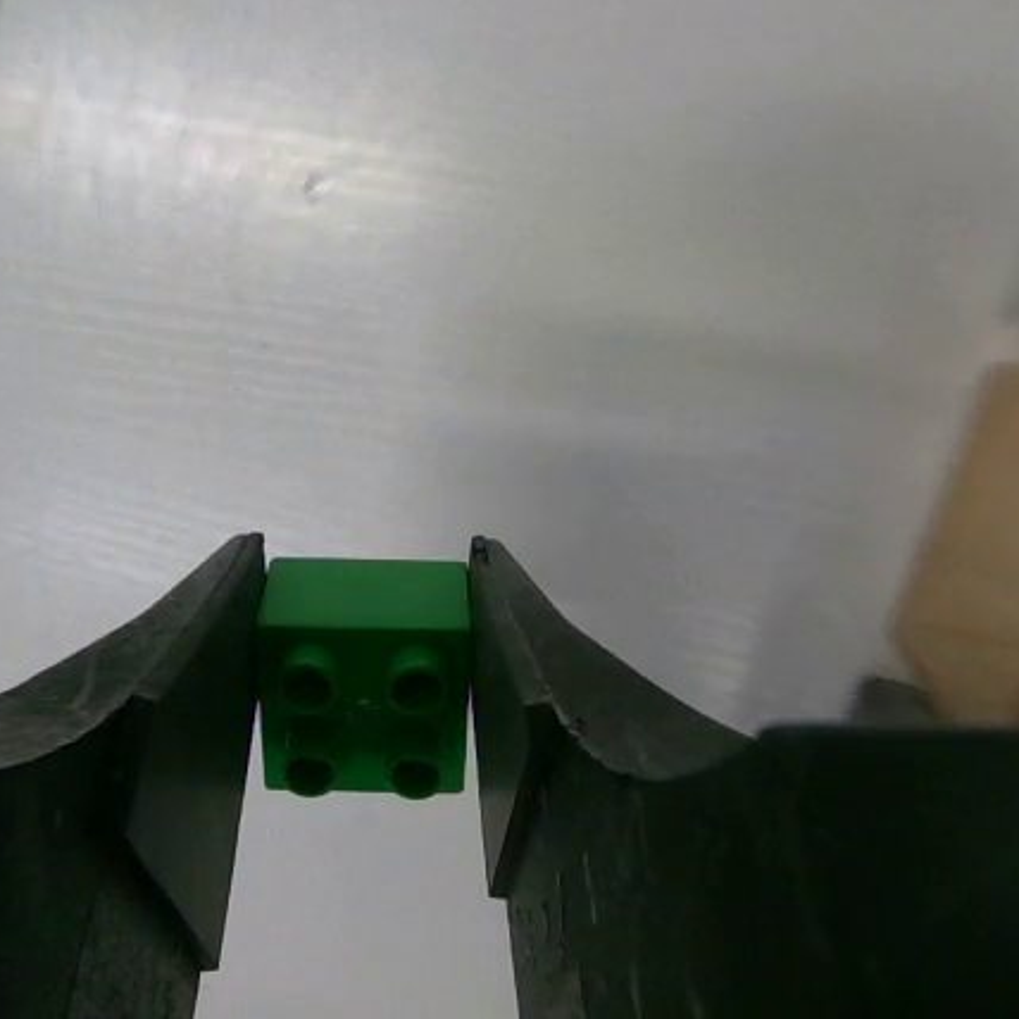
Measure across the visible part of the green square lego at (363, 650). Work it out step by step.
True span ≈ 3.4 cm
Endpoints: (361, 790), (365, 559)
Span in pixels = √((365 − 361)² + (790 − 559)²) = 231 px
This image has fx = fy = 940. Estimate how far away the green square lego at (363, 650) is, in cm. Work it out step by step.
Depth = focal length × true span / span in pixels = 940 × 3.4 / 231 = 13.8 cm
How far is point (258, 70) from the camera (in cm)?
21.9
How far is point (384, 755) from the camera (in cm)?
13.5
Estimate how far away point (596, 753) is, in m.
0.067
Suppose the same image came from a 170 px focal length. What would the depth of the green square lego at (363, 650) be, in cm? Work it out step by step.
Depth = focal length × true span / span in pixels = 170 × 3.4 / 231 = 2.5 cm
